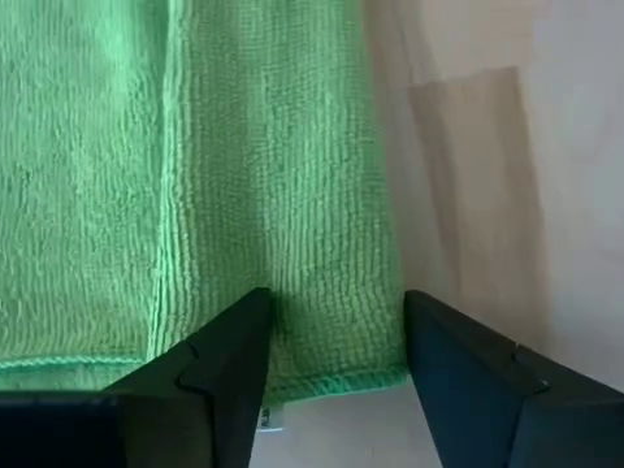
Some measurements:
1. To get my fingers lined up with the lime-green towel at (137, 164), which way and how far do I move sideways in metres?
0.061 m left to line up with the lime-green towel.
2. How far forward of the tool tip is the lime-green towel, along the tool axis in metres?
Around 0.030 m to go.
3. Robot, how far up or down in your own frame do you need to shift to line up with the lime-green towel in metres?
A correction of 0.033 m up.
